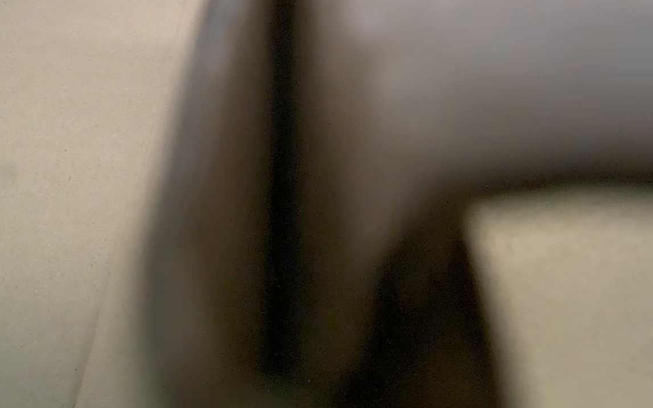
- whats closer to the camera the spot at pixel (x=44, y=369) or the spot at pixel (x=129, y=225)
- The spot at pixel (x=44, y=369) sits closer.
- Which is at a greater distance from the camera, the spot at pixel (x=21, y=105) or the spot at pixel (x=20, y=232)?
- The spot at pixel (x=21, y=105) is more distant.
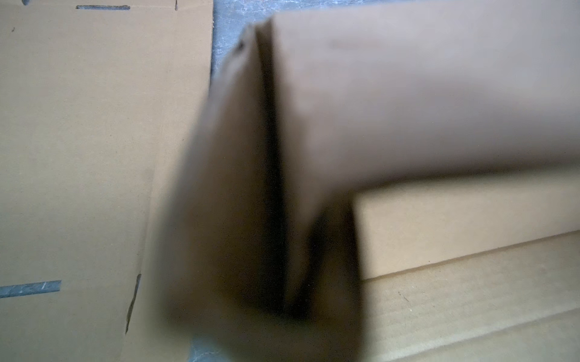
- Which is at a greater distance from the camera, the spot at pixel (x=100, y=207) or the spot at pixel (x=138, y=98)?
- The spot at pixel (x=138, y=98) is more distant.
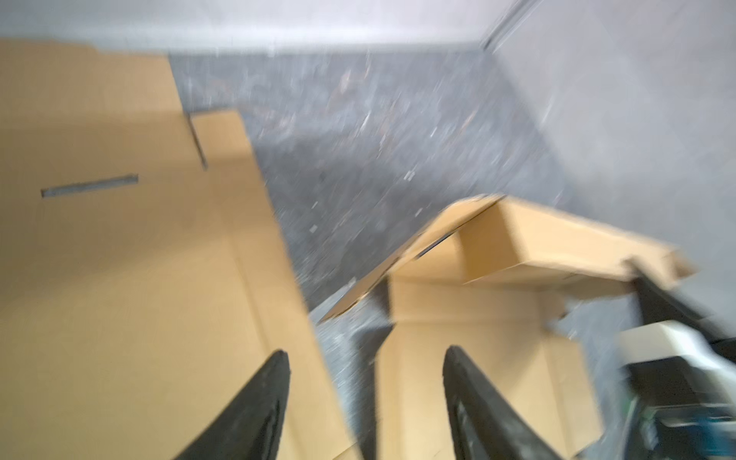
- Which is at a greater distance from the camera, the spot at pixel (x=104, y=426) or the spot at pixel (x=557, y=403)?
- The spot at pixel (x=557, y=403) is more distant.
